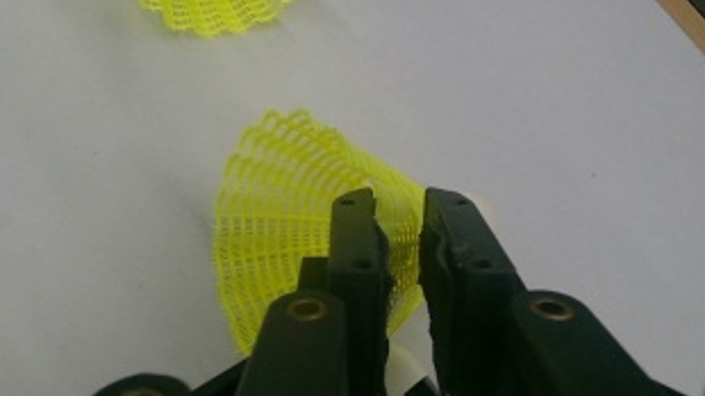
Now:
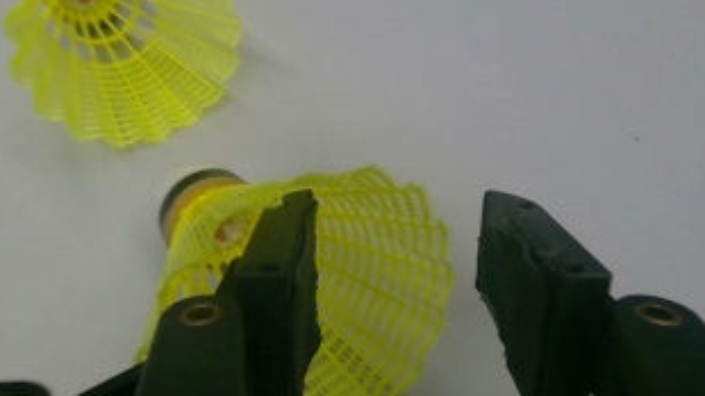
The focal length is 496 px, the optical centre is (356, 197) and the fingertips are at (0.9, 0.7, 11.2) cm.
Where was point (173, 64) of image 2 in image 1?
out of view
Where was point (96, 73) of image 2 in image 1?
out of view
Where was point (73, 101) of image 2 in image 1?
out of view
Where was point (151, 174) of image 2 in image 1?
[193, 66]
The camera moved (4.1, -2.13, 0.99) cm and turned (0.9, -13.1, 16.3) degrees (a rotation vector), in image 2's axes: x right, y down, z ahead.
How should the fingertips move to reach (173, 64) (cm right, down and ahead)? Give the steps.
In image 1: out of view, so can't triangulate
Depth ≈ 17.1 cm
Right of the camera = (x - centre x) · depth / focal length = (173 - 356) · 17.1 / 496 = -6.3 cm
Down from the camera = (y - centre y) · depth / focal length = (64 - 197) · 17.1 / 496 = -4.6 cm
From the fingertips = (right, down, depth) - fingertips = (-6.3, -4.6, 17.1) - (0.9, 0.7, 11.2) = (-7.2, -5.3, 5.9) cm
Would the fingertips close on that exact spot? no
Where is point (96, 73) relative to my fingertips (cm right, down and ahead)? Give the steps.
In image 1: out of view, so can't triangulate
Depth ≈ 16.1 cm
Right of the camera = (x - centre x) · depth / focal length = (96 - 356) · 16.1 / 496 = -8.4 cm
Down from the camera = (y - centre y) · depth / focal length = (73 - 197) · 16.1 / 496 = -4.0 cm
From the fingertips = (right, down, depth) - fingertips = (-8.4, -4.0, 16.1) - (0.9, 0.7, 11.2) = (-9.3, -4.7, 4.9) cm
Would the fingertips close on that exact spot? no
